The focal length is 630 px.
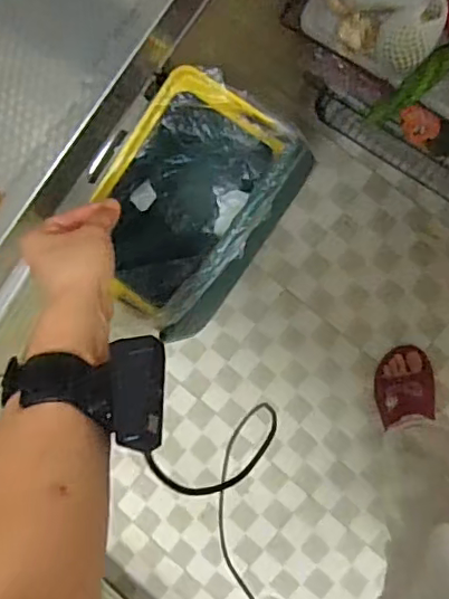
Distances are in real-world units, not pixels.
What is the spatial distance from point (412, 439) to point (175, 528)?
0.541 meters

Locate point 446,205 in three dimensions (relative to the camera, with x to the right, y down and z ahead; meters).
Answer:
(0.418, -0.178, 1.155)

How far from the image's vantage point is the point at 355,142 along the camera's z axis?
119.9 cm

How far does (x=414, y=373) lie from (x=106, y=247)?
2.831 feet

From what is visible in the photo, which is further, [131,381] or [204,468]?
[204,468]

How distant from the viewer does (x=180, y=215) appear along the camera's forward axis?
0.798m

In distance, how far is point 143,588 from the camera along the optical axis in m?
1.352

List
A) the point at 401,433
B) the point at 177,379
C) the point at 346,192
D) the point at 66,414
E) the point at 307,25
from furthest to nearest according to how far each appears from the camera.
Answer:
1. the point at 346,192
2. the point at 401,433
3. the point at 307,25
4. the point at 177,379
5. the point at 66,414

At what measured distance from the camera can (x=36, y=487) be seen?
35.8 cm

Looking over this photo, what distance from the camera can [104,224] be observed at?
519 mm

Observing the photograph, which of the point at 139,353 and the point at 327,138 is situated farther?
the point at 327,138

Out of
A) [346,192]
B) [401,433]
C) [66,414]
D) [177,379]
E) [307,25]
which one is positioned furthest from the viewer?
[346,192]

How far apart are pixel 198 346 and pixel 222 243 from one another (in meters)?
0.110

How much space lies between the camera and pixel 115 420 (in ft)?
1.332

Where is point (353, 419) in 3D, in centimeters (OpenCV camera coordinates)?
(25.8, 23.9, 125.5)

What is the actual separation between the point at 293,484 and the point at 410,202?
612 mm

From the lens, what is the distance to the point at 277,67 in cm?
110.8

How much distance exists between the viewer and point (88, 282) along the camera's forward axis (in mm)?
458

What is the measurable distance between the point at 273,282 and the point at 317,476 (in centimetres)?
40.0

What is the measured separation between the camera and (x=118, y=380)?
41.4 cm

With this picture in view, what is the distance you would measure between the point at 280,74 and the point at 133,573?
3.447ft

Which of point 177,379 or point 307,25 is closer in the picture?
point 177,379

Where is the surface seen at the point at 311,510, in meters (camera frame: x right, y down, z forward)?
(0.175, 0.422, 1.281)
